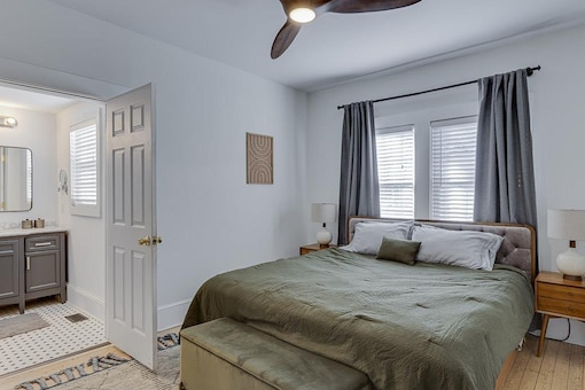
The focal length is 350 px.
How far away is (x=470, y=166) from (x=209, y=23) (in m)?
2.91

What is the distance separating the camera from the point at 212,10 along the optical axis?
2946 mm

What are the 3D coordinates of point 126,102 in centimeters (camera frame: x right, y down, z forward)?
(-135, -76, 301)

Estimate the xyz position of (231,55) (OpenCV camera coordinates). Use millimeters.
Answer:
(-652, -1507, 3895)

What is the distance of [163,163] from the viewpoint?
362 centimetres

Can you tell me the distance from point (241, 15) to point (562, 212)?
304 centimetres

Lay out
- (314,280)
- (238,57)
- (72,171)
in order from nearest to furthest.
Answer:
(314,280) < (238,57) < (72,171)

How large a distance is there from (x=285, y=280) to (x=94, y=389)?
1.49 metres

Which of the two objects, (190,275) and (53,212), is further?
(53,212)

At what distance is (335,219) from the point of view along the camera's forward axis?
4722 mm

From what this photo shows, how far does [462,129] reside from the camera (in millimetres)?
3668

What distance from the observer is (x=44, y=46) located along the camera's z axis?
290cm

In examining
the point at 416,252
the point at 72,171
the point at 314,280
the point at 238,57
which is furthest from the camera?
the point at 72,171

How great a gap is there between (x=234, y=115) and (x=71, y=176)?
88.4 inches

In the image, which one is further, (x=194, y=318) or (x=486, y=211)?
(x=486, y=211)

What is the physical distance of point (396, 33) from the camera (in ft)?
10.6

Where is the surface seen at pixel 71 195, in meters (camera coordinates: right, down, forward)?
(-2.76, 0.01, 4.64)

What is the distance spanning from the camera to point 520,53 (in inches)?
130

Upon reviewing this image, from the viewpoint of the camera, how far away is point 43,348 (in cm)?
323

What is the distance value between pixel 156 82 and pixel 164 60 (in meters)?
0.25

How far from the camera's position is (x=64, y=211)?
15.8 feet

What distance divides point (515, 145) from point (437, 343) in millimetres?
2500

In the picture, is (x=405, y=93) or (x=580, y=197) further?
(x=405, y=93)
